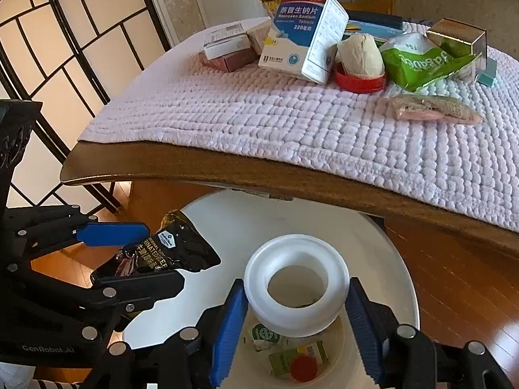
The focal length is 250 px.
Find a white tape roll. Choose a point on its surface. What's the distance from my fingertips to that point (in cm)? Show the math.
Where the fingertips would meet: pixel (298, 296), depth ≈ 12.9 cm
White tape roll: pixel (290, 268), depth ≈ 12.8 cm
Forward = object depth − fingertip depth = 12.8 − 12.9 = -0.1 cm
Right of the fingertips ≈ -0.4 cm
Down from the fingertips ≈ -1.5 cm
Total distance = √(forward² + right² + down²) = √((-0.1)² + (-0.4)² + (-1.5)²) = 1.6 cm
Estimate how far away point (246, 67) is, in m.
0.232
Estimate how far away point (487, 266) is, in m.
0.832
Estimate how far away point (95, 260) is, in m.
1.195
